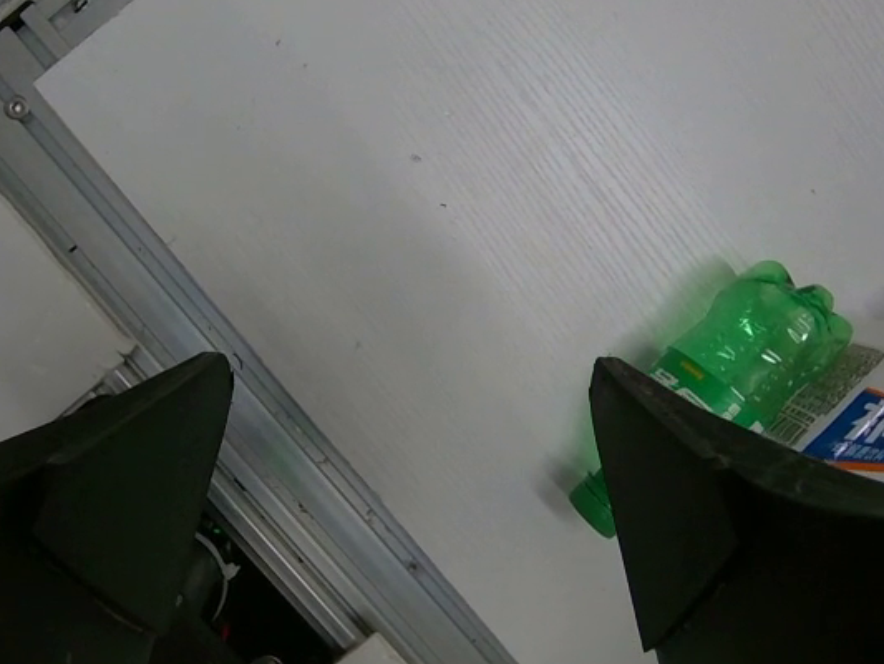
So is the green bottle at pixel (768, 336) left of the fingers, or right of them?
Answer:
right
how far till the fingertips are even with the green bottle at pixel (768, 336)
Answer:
10.0 cm
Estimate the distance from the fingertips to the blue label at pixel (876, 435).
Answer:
26.5 cm
